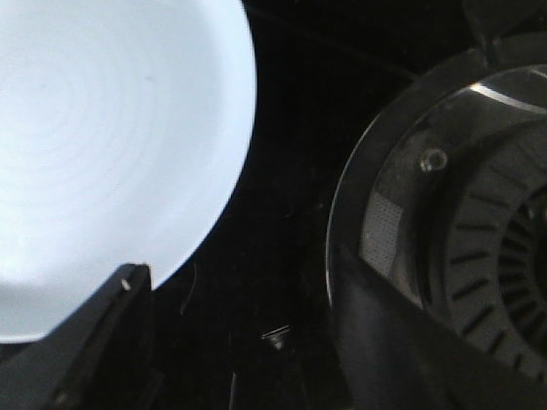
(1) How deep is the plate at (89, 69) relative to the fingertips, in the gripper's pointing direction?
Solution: Roughly 4.2 inches.
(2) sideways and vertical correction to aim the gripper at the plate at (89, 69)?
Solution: 2.5 inches left and 1.4 inches up.
